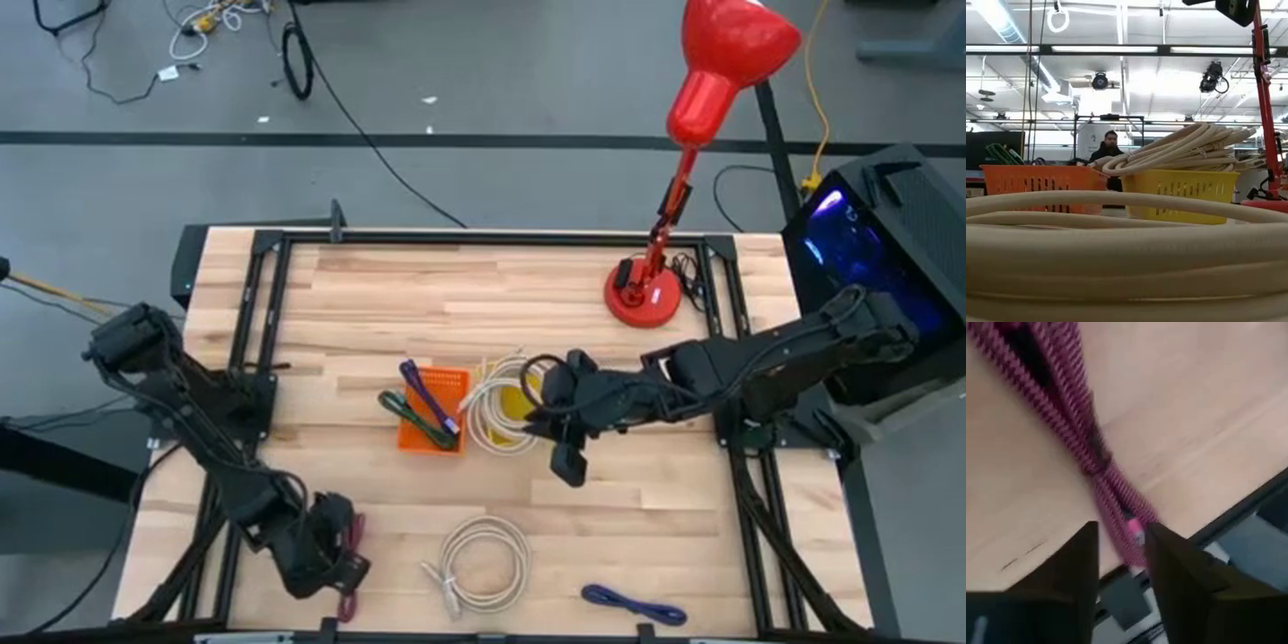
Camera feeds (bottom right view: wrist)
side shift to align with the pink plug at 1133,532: Right: 0.3 in
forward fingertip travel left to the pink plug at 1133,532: 1.5 in
